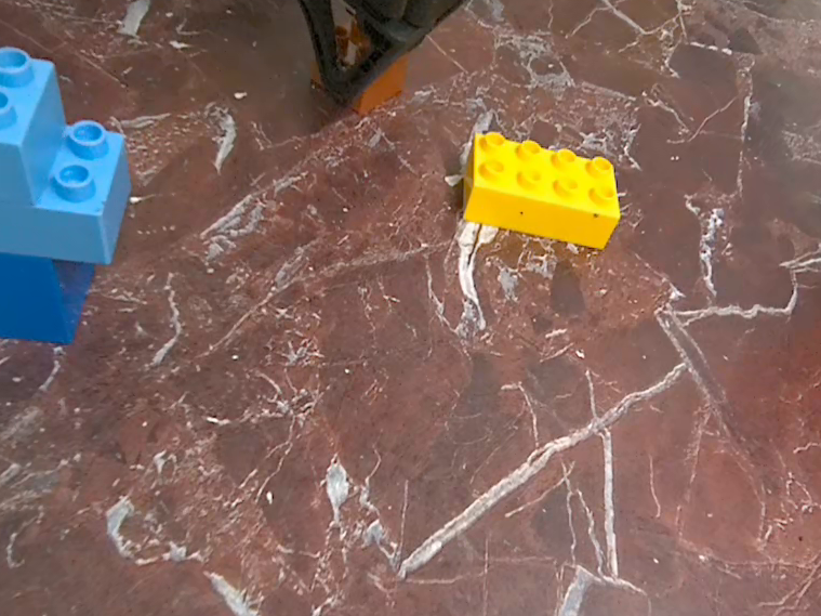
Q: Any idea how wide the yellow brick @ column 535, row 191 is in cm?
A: 3.6 cm
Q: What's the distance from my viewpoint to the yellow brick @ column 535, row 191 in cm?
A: 30.3 cm
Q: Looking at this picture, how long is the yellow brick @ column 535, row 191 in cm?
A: 6.5 cm
